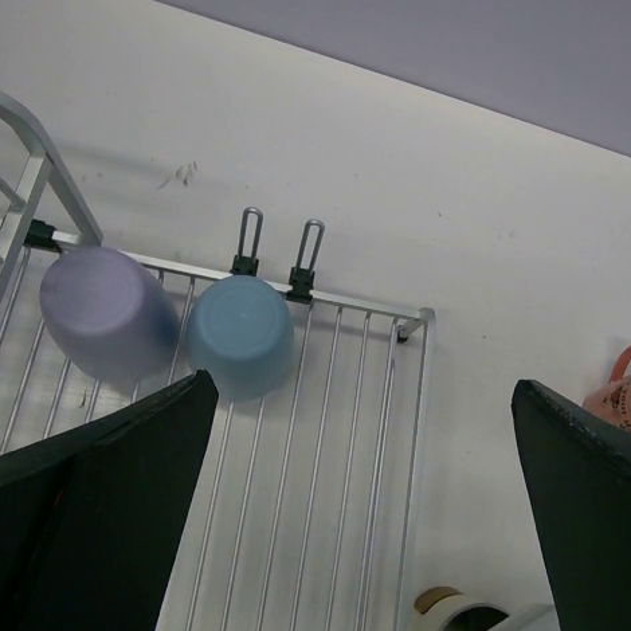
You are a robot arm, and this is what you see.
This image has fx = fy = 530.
Operator: Reading this photo left to right like a line of text, which comes first, the lavender cup at (x=106, y=309) or the blue cup at (x=240, y=336)?
A. the blue cup B. the lavender cup
Robot: B
Operator: Sweeping your eyes left to right across the picture, which one do you see second, the lavender cup at (x=106, y=309) or the blue cup at (x=240, y=336)?
A. the blue cup B. the lavender cup
Robot: A
